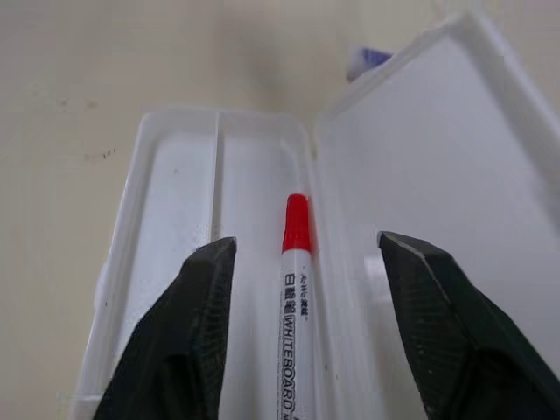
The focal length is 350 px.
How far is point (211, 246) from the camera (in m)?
0.095
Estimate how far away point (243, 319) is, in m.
0.149
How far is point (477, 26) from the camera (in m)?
0.130
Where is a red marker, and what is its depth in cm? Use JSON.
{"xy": [296, 395], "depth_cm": 13.3}
